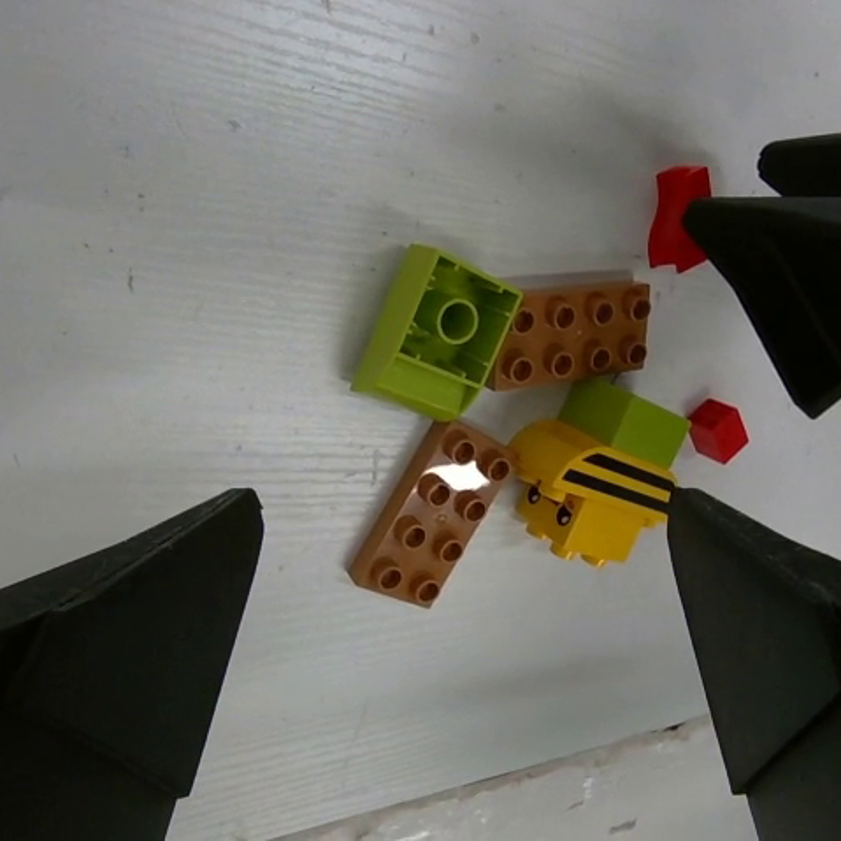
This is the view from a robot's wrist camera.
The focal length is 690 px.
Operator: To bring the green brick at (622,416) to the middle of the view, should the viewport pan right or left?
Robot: right
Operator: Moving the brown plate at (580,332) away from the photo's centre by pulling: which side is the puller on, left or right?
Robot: right
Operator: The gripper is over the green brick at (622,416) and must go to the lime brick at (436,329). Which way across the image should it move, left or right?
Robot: left
